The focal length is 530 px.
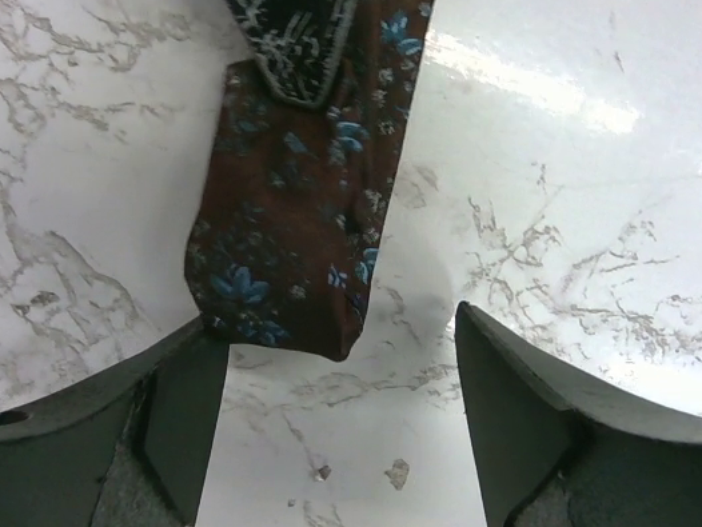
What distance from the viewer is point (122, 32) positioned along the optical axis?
133mm

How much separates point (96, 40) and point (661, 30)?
6.07 inches

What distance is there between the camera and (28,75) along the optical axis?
0.13m

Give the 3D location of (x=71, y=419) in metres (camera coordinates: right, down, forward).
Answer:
(-0.039, 0.022, 0.072)

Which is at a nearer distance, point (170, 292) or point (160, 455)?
point (160, 455)

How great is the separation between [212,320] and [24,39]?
0.09m

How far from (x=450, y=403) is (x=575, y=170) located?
81 mm

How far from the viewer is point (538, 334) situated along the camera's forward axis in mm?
165

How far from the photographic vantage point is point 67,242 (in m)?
0.14

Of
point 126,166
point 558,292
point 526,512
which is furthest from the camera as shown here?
point 558,292

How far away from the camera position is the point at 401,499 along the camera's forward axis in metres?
0.17

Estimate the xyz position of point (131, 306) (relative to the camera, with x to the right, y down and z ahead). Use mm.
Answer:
(-63, 12, 150)

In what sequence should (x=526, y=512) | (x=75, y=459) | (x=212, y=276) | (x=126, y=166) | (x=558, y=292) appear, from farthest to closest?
(x=558, y=292) → (x=126, y=166) → (x=212, y=276) → (x=526, y=512) → (x=75, y=459)

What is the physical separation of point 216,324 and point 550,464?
3.05 inches

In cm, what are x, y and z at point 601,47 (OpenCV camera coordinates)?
(7.0, -6.1, 14.6)

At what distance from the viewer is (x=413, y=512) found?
6.90 inches

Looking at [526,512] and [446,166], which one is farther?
[446,166]

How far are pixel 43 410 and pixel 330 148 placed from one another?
0.08m

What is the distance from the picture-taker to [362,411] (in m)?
0.17

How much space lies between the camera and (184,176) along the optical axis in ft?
0.47

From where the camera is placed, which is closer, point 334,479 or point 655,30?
point 655,30

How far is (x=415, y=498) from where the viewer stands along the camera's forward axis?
174 millimetres

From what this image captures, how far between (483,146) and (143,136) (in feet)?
0.31
